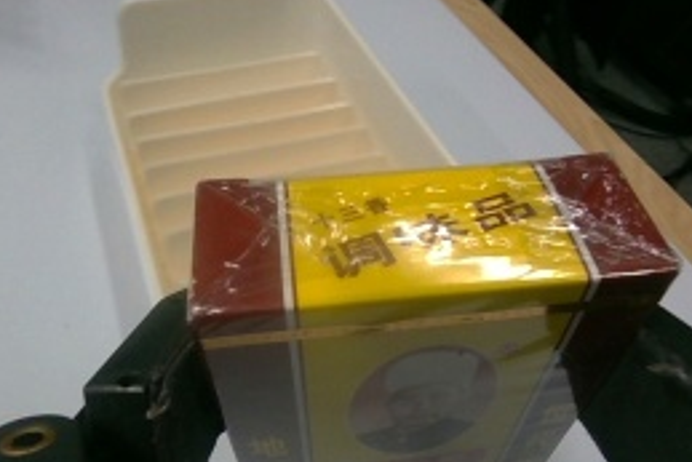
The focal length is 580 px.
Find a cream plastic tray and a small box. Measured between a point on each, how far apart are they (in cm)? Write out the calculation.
Cream plastic tray: pixel (255, 94), depth: about 33.5 cm
Small box: pixel (420, 303), depth: about 6.2 cm
Offset across the image: about 13.3 cm
Depth offset = 33.5 - 6.2 = 27.3 cm
Total distance = sqrt(offset across the image^2 + depth offset^2) = sqrt(13.3^2 + 27.3^2) = 30.4 cm
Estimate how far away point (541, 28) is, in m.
1.51
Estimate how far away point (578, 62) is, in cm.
145.7
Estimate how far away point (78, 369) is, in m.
0.29
